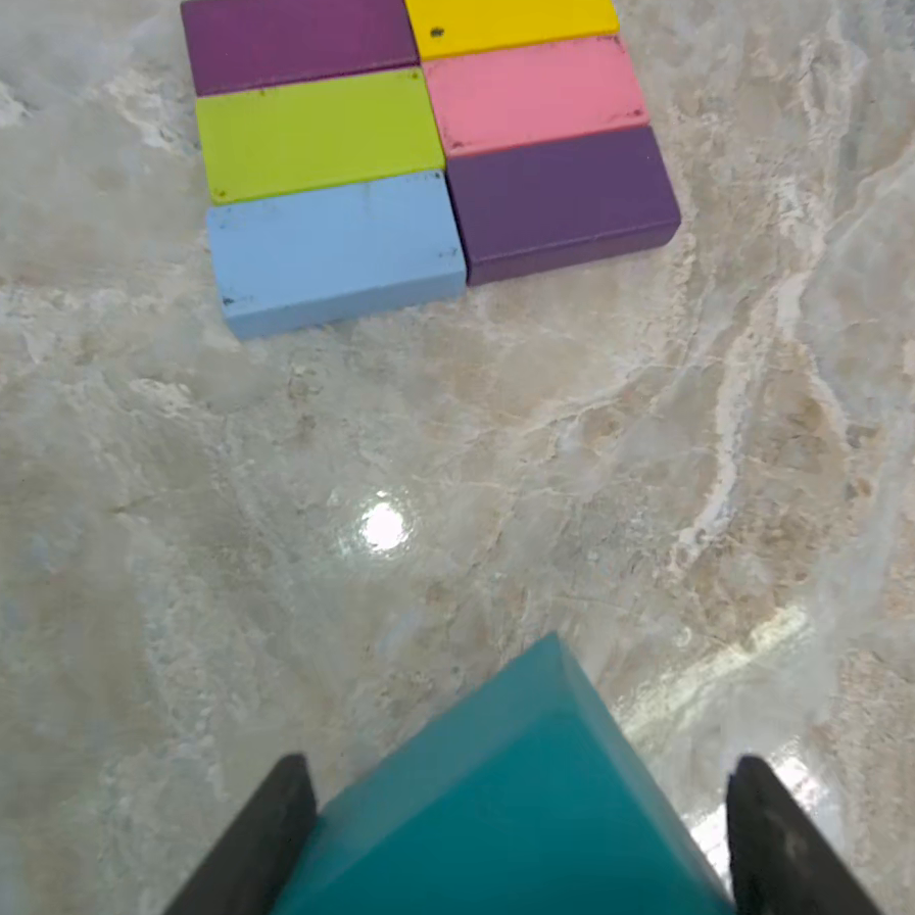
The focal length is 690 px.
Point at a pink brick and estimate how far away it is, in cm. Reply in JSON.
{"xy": [510, 97], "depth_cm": 19.1}
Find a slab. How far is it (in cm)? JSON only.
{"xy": [326, 254], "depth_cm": 17.2}
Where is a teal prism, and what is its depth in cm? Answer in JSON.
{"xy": [510, 859], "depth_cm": 7.1}
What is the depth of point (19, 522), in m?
0.159
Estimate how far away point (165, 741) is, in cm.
15.2
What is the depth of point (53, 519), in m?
0.161
